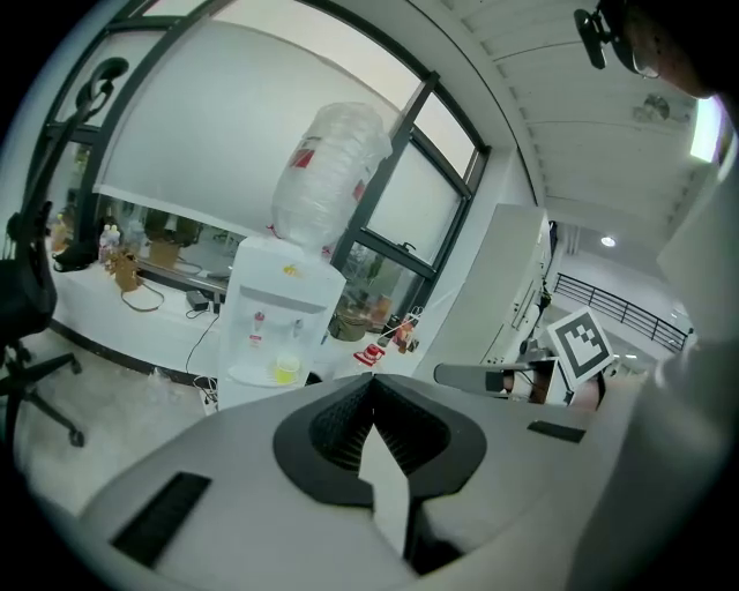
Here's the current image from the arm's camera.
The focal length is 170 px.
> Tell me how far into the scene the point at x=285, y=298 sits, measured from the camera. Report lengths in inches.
17.5 in.
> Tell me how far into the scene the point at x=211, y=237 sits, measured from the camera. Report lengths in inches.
31.6 in.
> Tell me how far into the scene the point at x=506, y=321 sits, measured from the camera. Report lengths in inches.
41.6 in.
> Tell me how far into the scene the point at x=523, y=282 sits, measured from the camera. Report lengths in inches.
39.9 in.
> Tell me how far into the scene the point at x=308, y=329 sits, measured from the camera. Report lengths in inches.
21.0 in.
